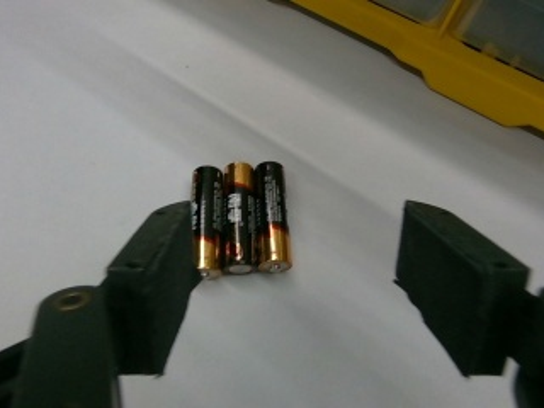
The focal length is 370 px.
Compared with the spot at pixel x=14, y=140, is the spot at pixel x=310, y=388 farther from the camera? No.
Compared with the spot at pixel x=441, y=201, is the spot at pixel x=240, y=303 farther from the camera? No.
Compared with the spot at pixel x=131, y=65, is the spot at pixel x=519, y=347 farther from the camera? No.
